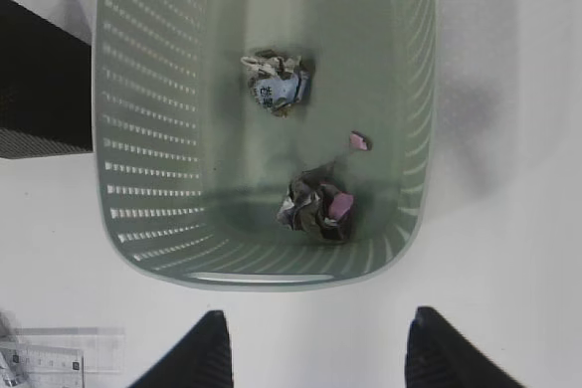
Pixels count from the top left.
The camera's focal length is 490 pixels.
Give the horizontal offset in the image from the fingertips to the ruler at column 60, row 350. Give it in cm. 16.2 centimeters to the left
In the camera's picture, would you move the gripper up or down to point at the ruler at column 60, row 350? down
